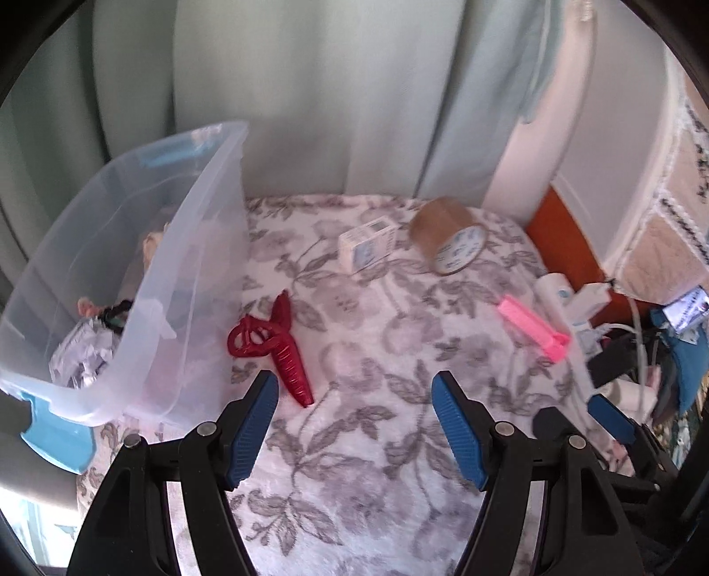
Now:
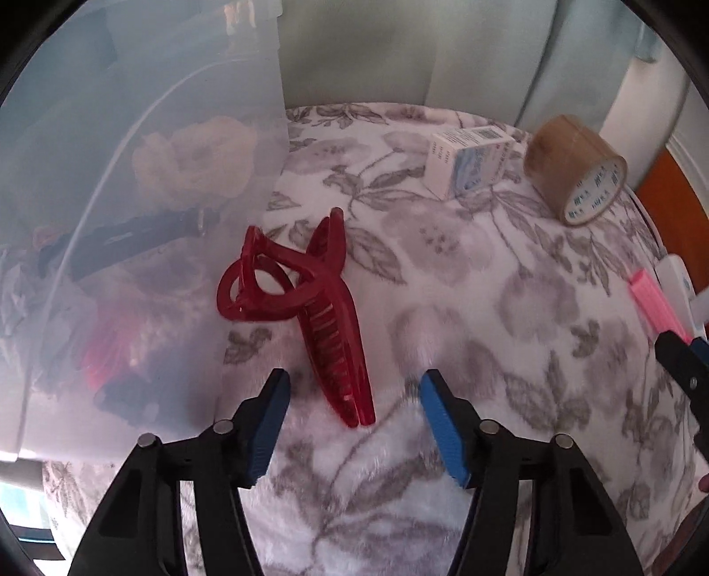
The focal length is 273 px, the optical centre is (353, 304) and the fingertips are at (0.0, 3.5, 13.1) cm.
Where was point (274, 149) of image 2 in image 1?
[241, 247]
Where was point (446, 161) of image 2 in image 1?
[347, 253]
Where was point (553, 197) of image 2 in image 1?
[428, 258]
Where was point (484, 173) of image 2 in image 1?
[377, 252]
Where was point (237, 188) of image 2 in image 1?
[221, 275]
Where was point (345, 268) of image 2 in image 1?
[292, 326]
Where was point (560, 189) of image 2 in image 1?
[429, 255]
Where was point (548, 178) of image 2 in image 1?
[422, 247]
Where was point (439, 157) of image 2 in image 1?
[343, 250]
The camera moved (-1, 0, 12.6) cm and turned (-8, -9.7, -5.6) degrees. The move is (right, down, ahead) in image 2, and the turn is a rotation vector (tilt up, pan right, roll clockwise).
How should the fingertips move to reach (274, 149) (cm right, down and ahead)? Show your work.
Match in image 1: (241, 247)
Lens distortion: too large to triangulate
Depth ≈ 18.4 cm
Right of the camera ≈ -6.2 cm
Down from the camera ≈ -12.2 cm
Offset = (right, down, depth) − fingertips = (-6.2, -12.2, 18.4) − (0.0, 3.5, 13.1) = (-6.2, -15.7, 5.3) cm
Between the fingers? no
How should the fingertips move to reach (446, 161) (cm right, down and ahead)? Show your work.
Match in image 1: (347, 253)
Lens distortion: too large to triangulate
Depth ≈ 15.4 cm
Right of the camera ≈ 6.1 cm
Down from the camera ≈ -9.4 cm
Offset = (right, down, depth) − fingertips = (6.1, -9.4, 15.4) − (0.0, 3.5, 13.1) = (6.1, -12.9, 2.3) cm
Between the fingers? no
